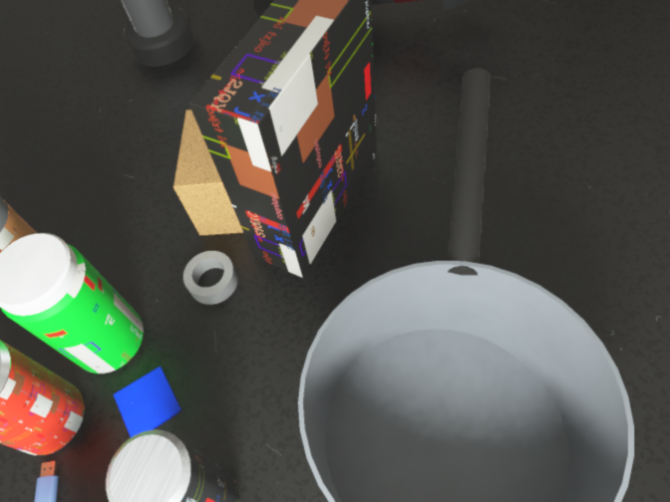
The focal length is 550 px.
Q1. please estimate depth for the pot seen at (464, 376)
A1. 46.9 cm.

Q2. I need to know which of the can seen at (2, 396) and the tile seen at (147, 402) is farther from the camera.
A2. The tile.

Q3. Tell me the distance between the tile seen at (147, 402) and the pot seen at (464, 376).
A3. 27.7 cm.

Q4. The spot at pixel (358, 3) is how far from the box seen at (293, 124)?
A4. 11.2 cm.

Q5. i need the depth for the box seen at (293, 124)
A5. 40.1 cm.

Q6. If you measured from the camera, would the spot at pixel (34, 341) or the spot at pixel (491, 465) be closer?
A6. The spot at pixel (491, 465).

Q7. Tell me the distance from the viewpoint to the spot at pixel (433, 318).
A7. 47.5 cm.

